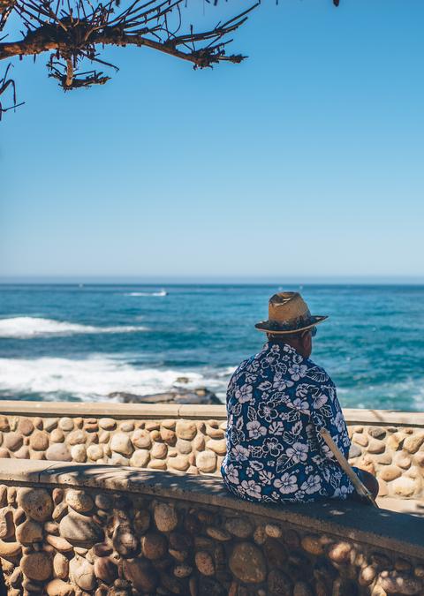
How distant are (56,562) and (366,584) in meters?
1.83

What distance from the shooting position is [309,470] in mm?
2854

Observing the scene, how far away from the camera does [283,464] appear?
282cm

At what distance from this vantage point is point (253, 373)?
9.45ft

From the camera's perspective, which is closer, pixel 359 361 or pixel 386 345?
pixel 359 361

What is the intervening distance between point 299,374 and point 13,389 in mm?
17070

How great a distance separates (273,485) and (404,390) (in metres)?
18.4

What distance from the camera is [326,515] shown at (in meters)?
2.73

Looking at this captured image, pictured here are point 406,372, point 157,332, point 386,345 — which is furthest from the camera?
point 157,332

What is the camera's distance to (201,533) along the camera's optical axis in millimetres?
3127

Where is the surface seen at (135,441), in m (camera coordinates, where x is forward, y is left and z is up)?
(5.35, 0.69, -1.30)

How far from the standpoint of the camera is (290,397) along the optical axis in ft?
9.11

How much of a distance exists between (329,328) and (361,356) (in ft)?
45.3

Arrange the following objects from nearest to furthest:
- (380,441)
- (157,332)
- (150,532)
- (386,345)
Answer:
(150,532) → (380,441) → (386,345) → (157,332)

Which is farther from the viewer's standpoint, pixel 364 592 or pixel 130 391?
pixel 130 391

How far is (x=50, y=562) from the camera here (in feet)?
11.5

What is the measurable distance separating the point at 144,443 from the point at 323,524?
2.87 metres

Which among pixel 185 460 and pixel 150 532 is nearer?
pixel 150 532

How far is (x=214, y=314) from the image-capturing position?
54.8 m

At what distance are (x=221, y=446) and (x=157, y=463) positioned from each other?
0.60m

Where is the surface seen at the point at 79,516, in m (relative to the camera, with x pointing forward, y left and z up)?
(3.38, 0.75, -1.25)

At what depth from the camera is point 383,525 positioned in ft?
8.57

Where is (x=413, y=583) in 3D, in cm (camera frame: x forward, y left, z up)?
(247, -84, -118)
